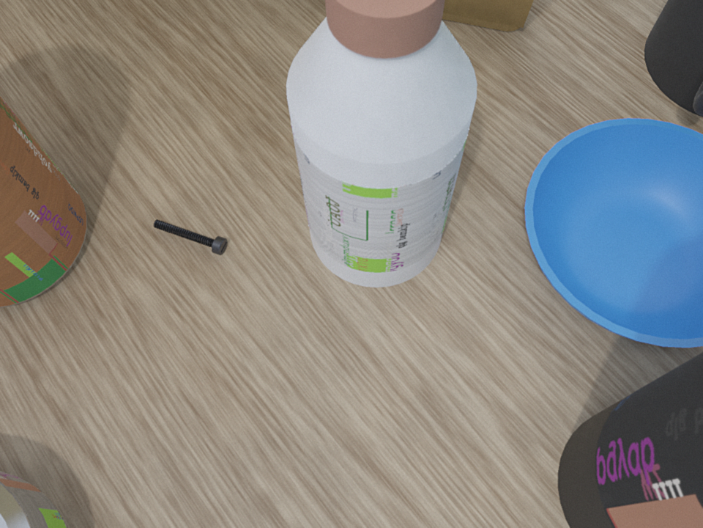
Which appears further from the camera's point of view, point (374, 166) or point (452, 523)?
point (452, 523)

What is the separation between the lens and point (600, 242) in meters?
0.26

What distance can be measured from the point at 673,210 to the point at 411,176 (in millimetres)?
142

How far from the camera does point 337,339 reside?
24.5cm

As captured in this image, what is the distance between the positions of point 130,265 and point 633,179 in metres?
0.22

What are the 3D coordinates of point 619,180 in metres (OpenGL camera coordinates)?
(0.114, 0.036, -0.264)

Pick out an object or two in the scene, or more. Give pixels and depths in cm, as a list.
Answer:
- bowl (625,227): 25.9 cm
- bolt (178,231): 26.0 cm

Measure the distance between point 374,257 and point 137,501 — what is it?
12.2cm

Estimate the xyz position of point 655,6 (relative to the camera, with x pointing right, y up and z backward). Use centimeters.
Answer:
(15.5, 13.1, -31.6)

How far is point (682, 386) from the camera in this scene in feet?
0.47

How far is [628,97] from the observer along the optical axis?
292mm

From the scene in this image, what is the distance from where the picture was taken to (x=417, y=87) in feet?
0.53

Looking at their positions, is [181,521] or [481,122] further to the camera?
[481,122]

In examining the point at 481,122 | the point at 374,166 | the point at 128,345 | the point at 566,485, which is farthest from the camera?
the point at 481,122

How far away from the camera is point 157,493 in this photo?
0.730ft

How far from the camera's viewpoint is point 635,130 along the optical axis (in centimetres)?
25.3

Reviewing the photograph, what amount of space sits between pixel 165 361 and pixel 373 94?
5.51 inches

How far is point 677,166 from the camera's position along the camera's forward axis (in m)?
0.26
